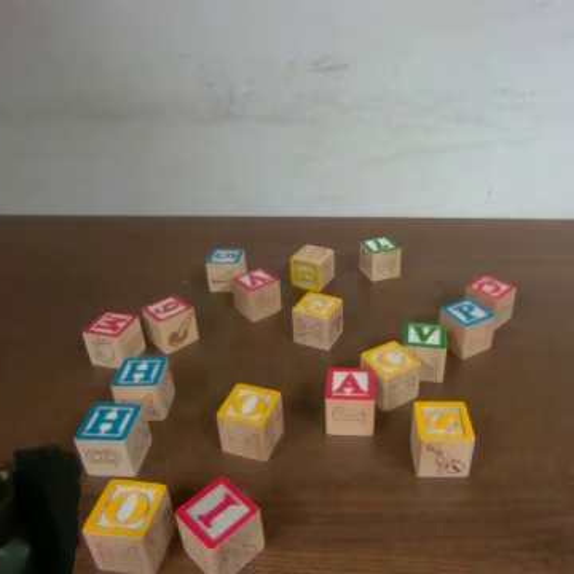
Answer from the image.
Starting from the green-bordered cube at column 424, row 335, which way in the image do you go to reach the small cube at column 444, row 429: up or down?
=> down
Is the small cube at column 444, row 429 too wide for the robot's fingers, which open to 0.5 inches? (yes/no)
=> yes
